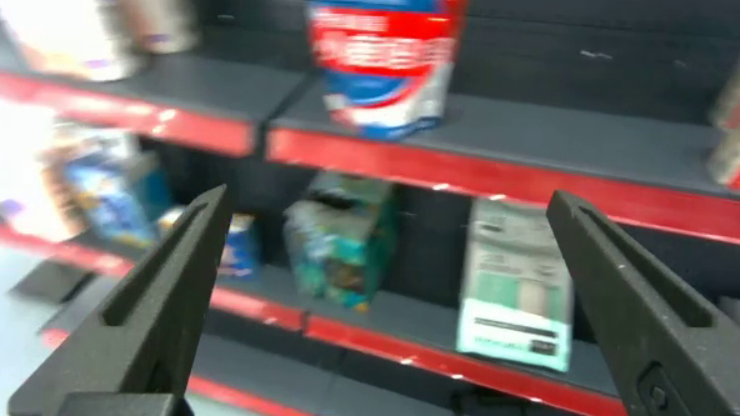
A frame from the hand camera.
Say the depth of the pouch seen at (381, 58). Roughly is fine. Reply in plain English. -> Around 16 inches.
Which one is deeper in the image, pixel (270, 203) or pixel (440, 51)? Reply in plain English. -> Pixel (270, 203) is the farther one.
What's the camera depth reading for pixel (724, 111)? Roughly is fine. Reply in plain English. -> Close to 19 inches.
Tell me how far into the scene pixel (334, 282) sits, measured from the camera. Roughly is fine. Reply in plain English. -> Pixel (334, 282) sits about 28 inches away.
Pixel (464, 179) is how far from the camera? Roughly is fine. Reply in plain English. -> Around 18 inches.
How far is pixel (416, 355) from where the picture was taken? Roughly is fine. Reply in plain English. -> 27 inches.
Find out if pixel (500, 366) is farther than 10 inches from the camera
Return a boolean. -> true
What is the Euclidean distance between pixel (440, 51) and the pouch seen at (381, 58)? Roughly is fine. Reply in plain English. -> Close to 2 inches.
